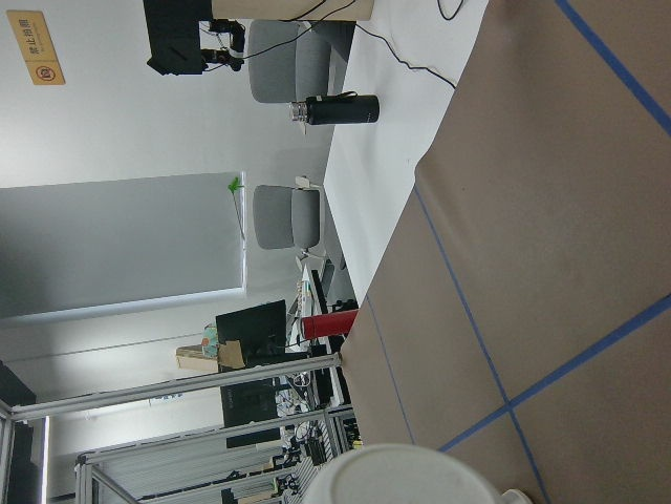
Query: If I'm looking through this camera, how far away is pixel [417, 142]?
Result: about 106.3 centimeters
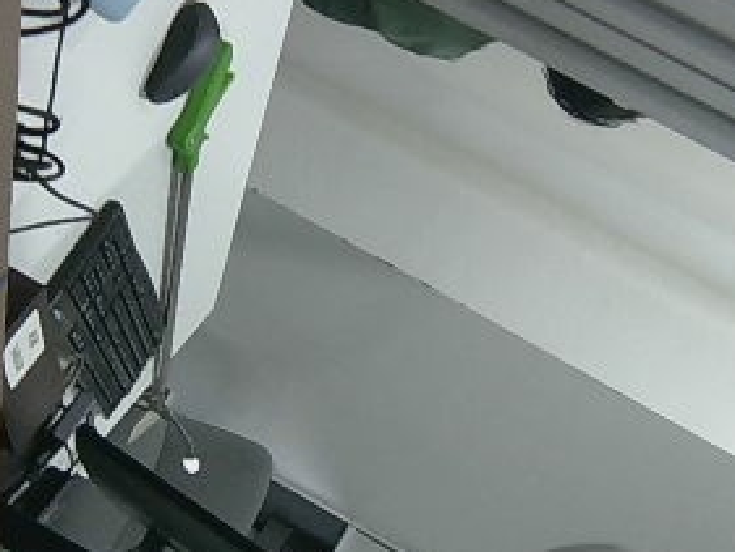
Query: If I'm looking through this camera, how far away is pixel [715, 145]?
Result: about 50.3 centimeters
